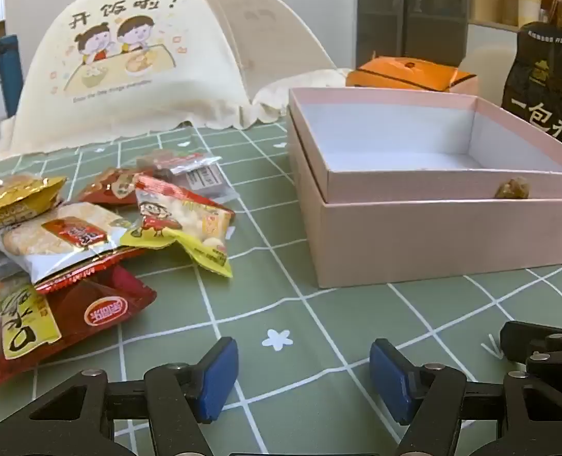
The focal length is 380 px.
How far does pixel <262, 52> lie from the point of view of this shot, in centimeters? Roughly 77cm.
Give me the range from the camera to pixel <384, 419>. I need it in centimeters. Roughly 13cm.
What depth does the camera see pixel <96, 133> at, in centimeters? Roughly 46cm.
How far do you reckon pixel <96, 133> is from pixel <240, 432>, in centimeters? Roughly 45cm.
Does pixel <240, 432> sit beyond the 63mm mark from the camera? Yes.
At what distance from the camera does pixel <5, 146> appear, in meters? Roughly 0.47m.
